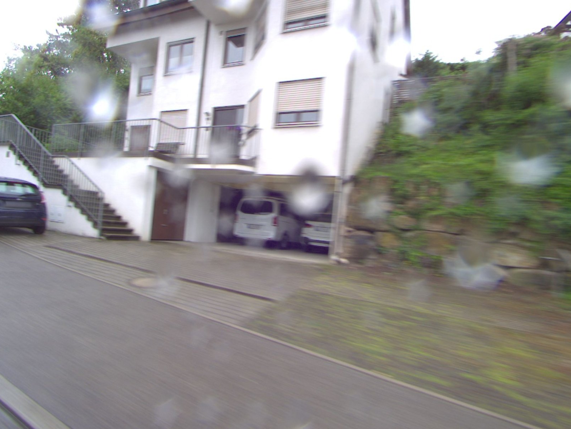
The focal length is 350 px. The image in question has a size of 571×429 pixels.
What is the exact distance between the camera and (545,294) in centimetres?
759

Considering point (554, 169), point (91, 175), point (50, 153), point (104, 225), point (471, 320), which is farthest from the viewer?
point (50, 153)

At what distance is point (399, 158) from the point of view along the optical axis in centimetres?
1144

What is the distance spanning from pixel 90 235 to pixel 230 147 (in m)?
4.85

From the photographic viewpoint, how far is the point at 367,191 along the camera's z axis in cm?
965

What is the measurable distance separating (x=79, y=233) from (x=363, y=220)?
26.4 ft

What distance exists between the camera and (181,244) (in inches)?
454

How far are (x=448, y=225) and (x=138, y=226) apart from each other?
8615 millimetres

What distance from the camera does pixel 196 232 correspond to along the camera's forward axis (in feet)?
42.5

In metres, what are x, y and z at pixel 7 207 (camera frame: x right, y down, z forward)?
(-6.88, -0.18, 8.40)

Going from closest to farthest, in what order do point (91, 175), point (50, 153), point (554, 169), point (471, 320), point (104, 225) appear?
1. point (471, 320)
2. point (554, 169)
3. point (104, 225)
4. point (91, 175)
5. point (50, 153)

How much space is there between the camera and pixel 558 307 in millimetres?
6750

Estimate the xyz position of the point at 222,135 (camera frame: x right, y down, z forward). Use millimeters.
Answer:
(-1908, -2287, 10620)

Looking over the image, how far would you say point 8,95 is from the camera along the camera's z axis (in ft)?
48.5

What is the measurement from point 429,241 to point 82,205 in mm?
9642

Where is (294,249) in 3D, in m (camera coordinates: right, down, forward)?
(0.36, 1.45, 15.08)

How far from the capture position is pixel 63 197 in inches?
407

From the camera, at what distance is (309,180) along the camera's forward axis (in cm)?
1036

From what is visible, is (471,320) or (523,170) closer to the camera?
(471,320)

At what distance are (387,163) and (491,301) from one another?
18.1 feet

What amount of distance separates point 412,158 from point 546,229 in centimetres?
398

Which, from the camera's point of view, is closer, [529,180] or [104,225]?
[529,180]

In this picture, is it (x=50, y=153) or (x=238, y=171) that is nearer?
(x=238, y=171)
